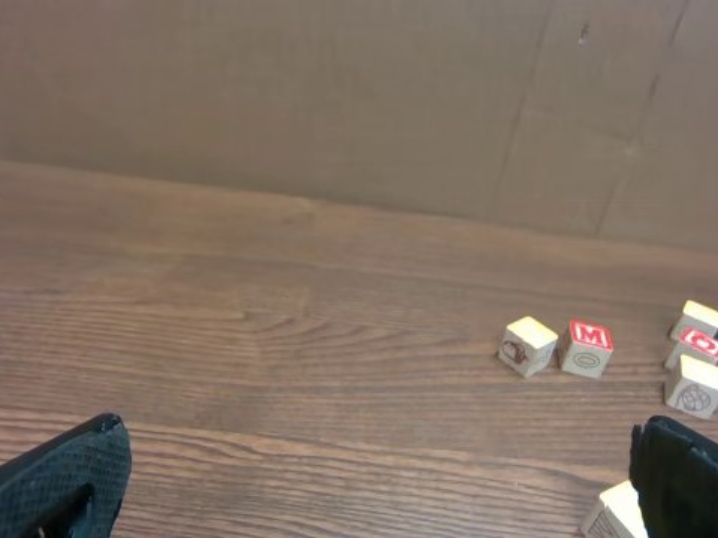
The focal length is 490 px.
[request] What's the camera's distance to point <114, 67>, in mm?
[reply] I'd estimate 574 mm.
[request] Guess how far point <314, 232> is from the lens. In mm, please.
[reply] Estimated at 540 mm.
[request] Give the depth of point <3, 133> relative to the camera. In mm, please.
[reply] Looks like 623 mm.
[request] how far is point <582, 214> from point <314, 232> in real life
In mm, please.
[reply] Best guess: 349 mm.
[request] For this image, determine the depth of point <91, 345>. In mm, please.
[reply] Point <91, 345> sits about 347 mm away.
